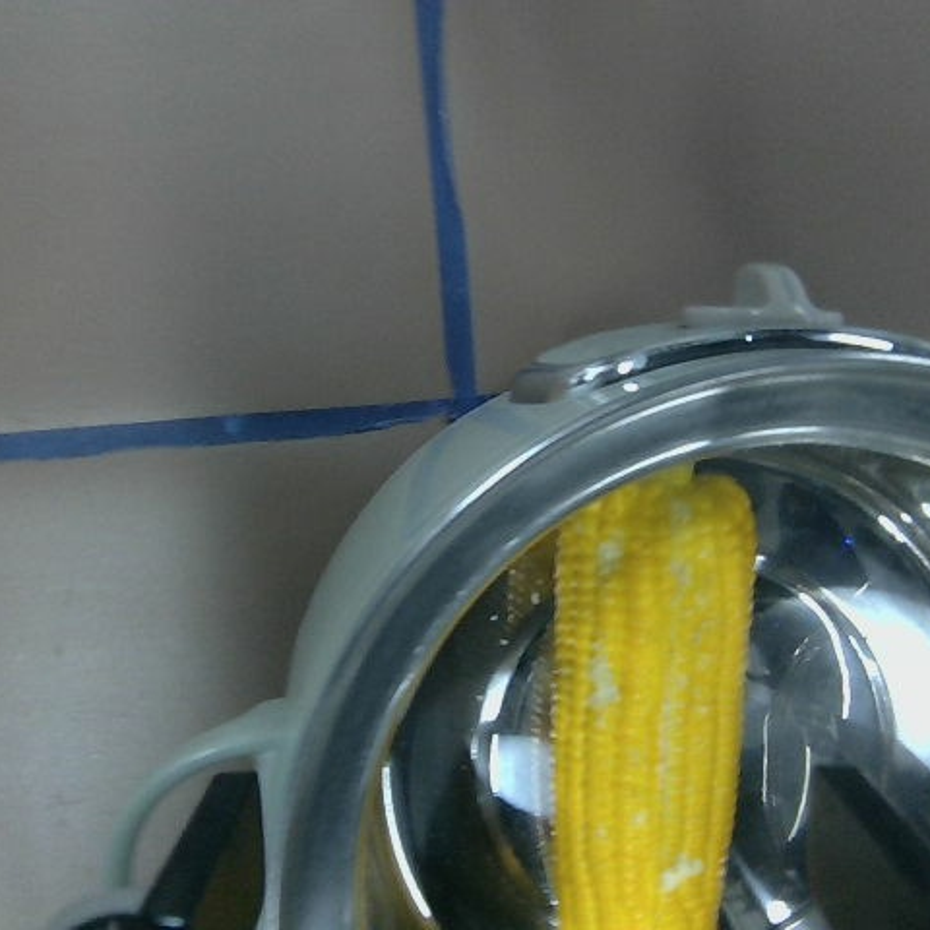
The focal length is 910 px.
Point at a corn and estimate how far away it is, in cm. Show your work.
Pixel: (657, 557)
Opposite edges: (552, 696), (740, 701)
Size in the image = sqrt((740 - 552)^2 + (701 - 696)^2) = 188 px
Physical size ≈ 4.8 cm
Depth = focal length * physical size / size in the image = 910 * 4.8 / 188 = 23.2 cm
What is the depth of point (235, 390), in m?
0.28
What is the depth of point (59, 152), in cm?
26.3
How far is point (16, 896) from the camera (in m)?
0.28
